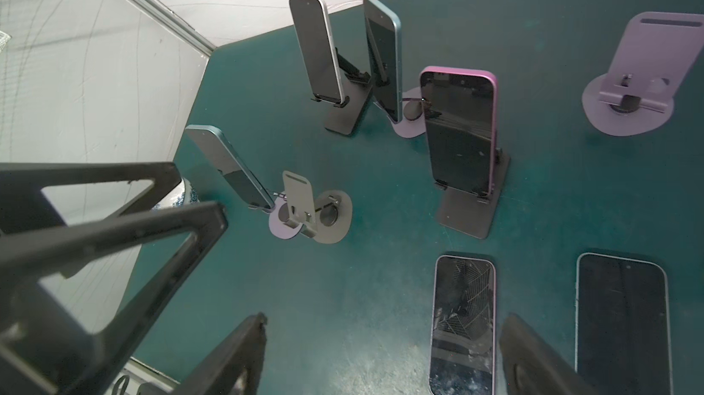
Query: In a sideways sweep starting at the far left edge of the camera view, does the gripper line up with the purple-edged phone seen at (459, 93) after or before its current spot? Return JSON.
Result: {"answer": "after"}
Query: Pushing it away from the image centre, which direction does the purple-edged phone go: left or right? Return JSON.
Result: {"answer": "right"}
